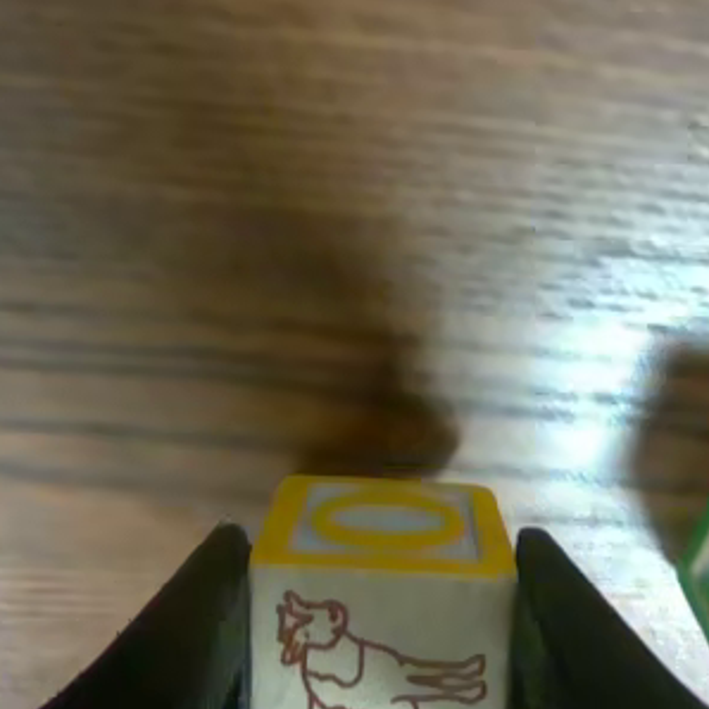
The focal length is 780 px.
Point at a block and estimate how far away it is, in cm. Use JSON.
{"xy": [379, 553], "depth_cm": 8.4}
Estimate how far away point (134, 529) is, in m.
0.12
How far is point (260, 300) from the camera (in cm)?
9.9
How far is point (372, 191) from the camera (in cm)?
9.3
